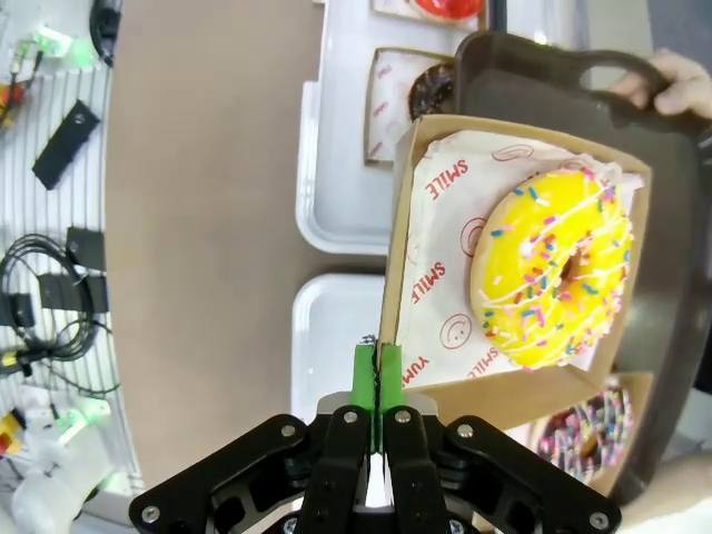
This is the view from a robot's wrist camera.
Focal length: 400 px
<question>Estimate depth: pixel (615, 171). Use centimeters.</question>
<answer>About 15.6 centimeters</answer>
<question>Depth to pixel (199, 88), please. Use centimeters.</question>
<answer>About 40.4 centimeters</answer>
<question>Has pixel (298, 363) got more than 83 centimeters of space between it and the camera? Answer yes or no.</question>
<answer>No</answer>
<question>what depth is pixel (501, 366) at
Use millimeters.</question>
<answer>About 195 millimeters</answer>
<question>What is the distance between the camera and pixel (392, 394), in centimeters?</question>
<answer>About 11.7 centimeters</answer>
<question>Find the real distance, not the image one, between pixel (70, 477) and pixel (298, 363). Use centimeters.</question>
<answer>About 47.9 centimeters</answer>
